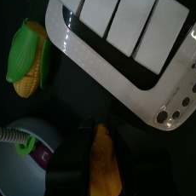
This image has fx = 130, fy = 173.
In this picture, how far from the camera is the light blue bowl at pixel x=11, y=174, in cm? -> 20.9 cm
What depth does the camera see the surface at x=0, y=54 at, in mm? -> 199 mm
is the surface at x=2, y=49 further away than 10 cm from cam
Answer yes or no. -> yes
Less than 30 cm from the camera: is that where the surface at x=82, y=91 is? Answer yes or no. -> yes
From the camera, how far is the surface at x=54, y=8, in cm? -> 13.9 cm
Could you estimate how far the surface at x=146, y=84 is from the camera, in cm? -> 16.2 cm
